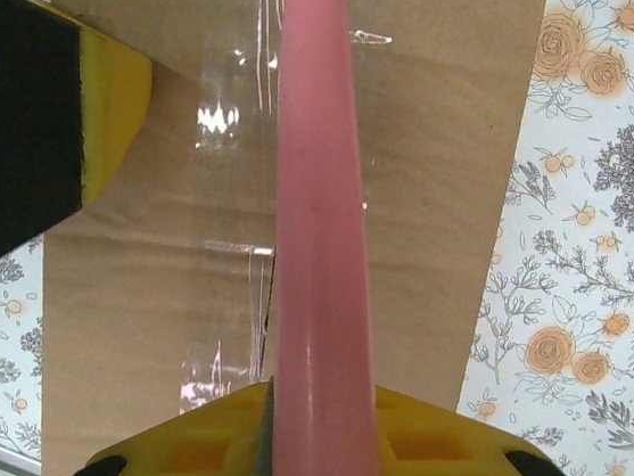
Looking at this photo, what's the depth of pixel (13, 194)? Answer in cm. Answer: Looking through the camera, pixel (13, 194) is about 8 cm away.
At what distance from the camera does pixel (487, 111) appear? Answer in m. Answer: The distance from the camera to pixel (487, 111) is 0.13 m.
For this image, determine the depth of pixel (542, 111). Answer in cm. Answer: Measured from the camera, pixel (542, 111) is 30 cm away.
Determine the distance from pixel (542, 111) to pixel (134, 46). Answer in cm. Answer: From pixel (542, 111) to pixel (134, 46) it is 28 cm.
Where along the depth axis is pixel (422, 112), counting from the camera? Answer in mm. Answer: From the viewpoint of this photo, pixel (422, 112) is 126 mm away.
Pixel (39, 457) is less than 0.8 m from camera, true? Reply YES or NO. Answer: YES.
